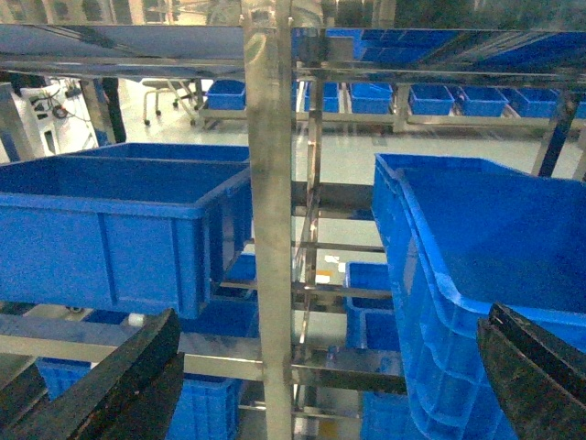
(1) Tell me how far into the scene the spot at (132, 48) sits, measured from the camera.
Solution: 17.9 inches.
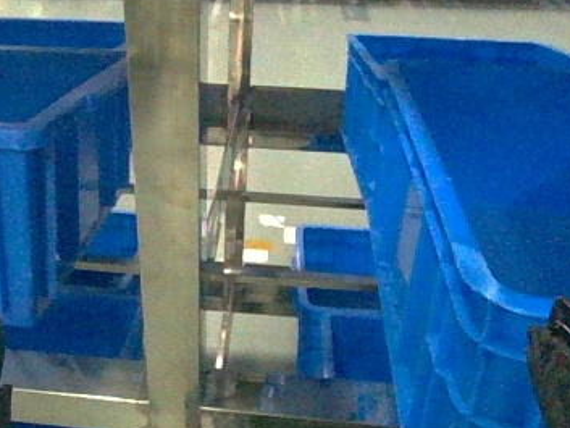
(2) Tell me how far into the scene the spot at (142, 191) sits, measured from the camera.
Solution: 14.3 inches.
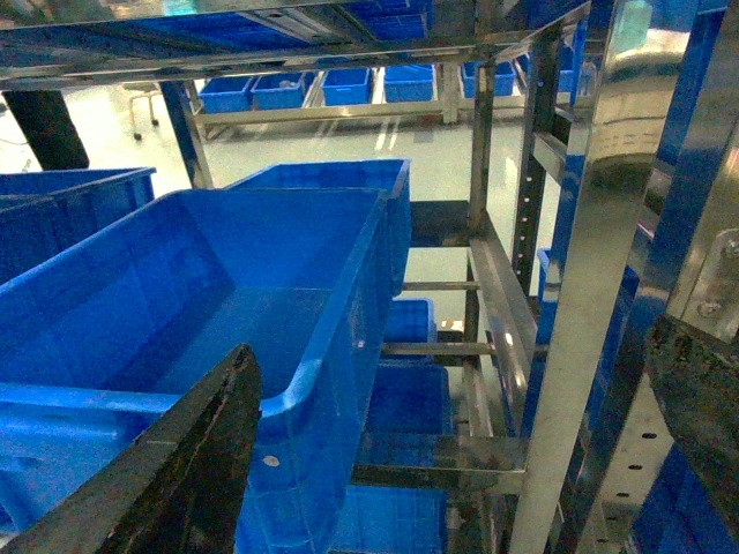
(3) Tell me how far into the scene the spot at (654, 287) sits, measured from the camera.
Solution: 12.3 inches.
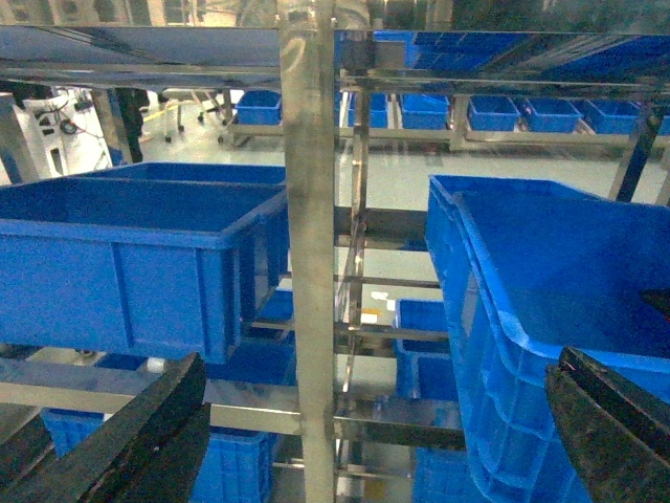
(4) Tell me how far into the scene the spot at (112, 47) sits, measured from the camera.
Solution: 16.0 inches.
